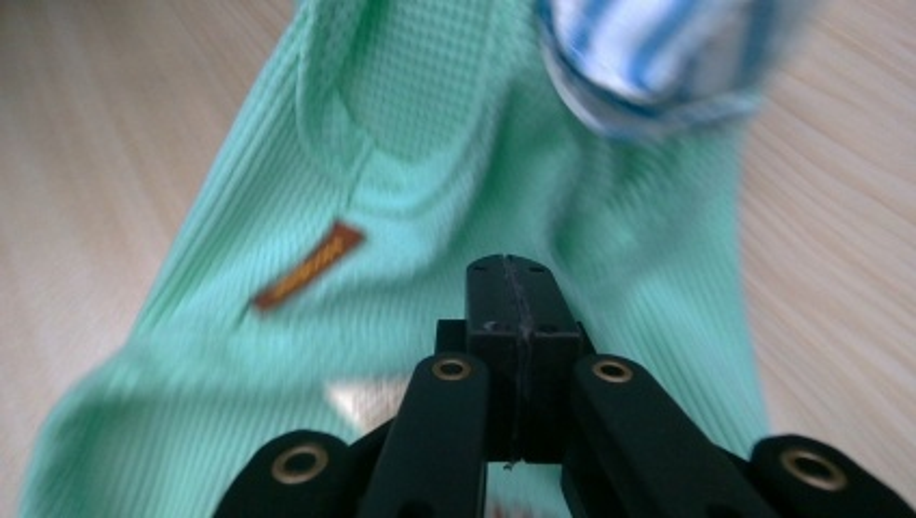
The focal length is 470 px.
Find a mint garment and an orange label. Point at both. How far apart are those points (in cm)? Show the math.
Mint garment: pixel (409, 134), depth ~ 13.4 cm
Orange label: pixel (342, 240), depth ~ 12.2 cm
Gap across the image ~ 3.5 cm
Depth gap = 13.4 - 12.2 = 1.2 cm
Straight-line distance = sqrt(gap across the image**2 + depth gap**2) = sqrt(3.5**2 + 1.2**2) = 3.7 cm
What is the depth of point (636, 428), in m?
0.055
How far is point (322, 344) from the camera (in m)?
0.107
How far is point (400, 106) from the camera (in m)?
0.132
